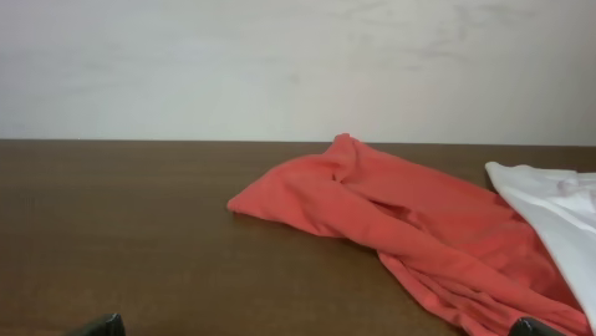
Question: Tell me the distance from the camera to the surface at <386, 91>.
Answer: approx. 23.2 in

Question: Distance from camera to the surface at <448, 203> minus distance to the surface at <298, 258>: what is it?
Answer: approx. 2.5 in

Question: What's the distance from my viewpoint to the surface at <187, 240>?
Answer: approx. 16.4 in

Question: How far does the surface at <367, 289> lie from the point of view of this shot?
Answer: approx. 13.4 in

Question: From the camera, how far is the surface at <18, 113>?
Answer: approx. 26.5 in

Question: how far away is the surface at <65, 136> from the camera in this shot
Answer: approx. 26.9 in

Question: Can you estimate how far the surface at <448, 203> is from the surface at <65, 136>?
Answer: approx. 24.0 in

